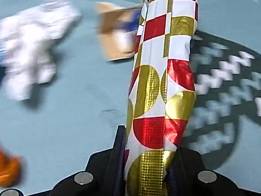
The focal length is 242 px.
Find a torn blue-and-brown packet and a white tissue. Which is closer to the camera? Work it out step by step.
Torn blue-and-brown packet: at (117, 31), depth ≈ 22.3 cm
White tissue: at (34, 43), depth ≈ 17.3 cm
Comparison: 17.3 < 22.3
Answer: white tissue
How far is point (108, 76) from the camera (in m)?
0.202
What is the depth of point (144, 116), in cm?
9.5
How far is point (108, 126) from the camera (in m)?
0.179
